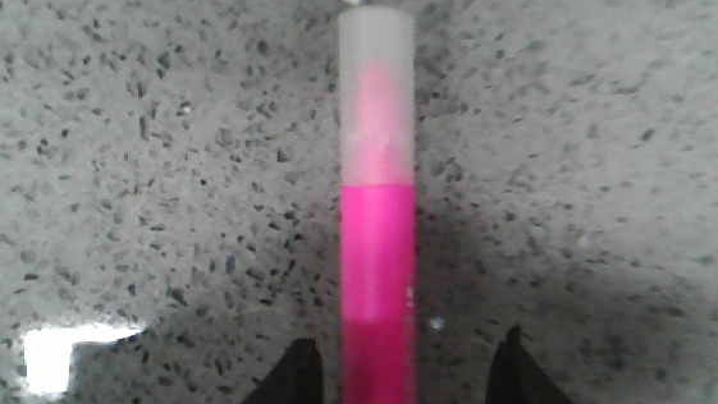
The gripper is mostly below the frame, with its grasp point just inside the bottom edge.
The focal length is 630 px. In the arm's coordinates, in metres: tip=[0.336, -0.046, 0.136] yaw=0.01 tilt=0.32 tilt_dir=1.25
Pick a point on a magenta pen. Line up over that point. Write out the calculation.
Magenta pen: pixel (378, 311)
Going straight down, the gripper lands at: (407, 383)
Error right in the image ~ -0.006 m
Error up in the image ~ 0.014 m
Image right, in the arm's axes = (cos(yaw), sin(yaw)) = (cos(0.01), sin(0.01)) = (1.000, 0.010)
Image up, in the arm's axes = (-sin(yaw), cos(yaw)) = (-0.010, 1.000)
Move = error right * image right + error up * image up = -0.006 * (1.000, 0.010) + 0.014 * (-0.010, 1.000) = (-0.006, 0.014) m
Target = tip + move = (0.336, -0.046) + (-0.006, 0.014) = (0.330, -0.032) m
Length of the move = sqrt((-0.006)**2 + 0.014**2) = 0.015 m
Lined up before the move (within 0.02 m)? 0.015 < 0.02, so yes
